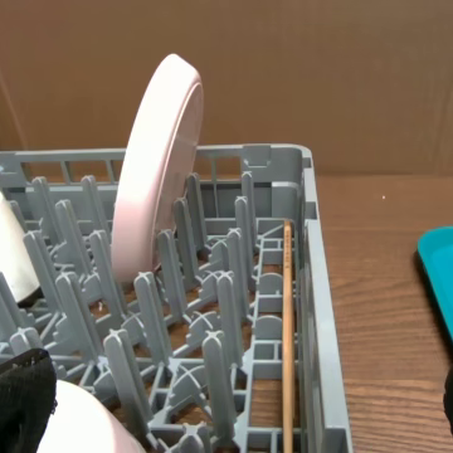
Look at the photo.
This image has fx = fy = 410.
fingertip distance (the plate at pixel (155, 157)): 185 millimeters
forward fingertip travel left to the chopstick: 166 millimeters
the chopstick left/right of gripper: right
